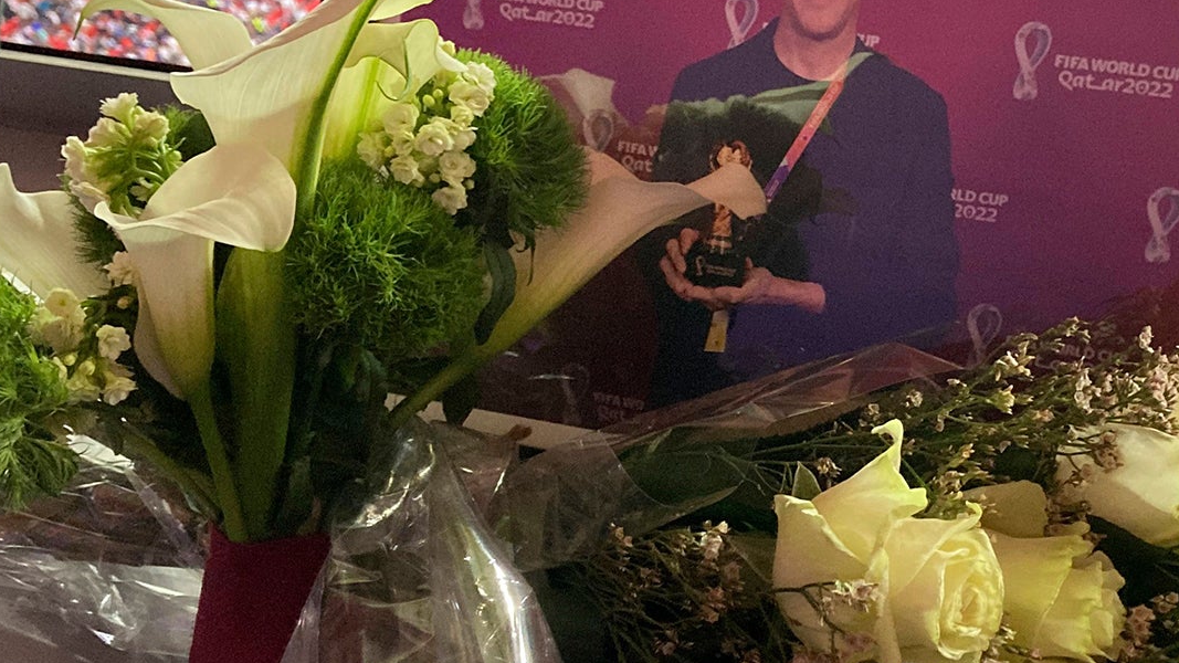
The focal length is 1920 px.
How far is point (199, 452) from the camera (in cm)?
65.2
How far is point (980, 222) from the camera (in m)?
0.826
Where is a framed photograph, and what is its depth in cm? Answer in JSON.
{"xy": [919, 20], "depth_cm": 82.1}
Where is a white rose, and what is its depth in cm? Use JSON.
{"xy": [902, 572], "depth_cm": 59.2}
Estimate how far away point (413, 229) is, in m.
0.615
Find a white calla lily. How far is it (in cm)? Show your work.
Pixel: (592, 248)
Edge pixels: (398, 411), (747, 168)
Apparent size = sqrt((747 - 398)**2 + (411 - 168)**2) = 425 px
True size ~ 15.3 cm
Distance from the camera = focal length * true size / apparent size = 1920 * 15.3 / 425 = 69.1 cm
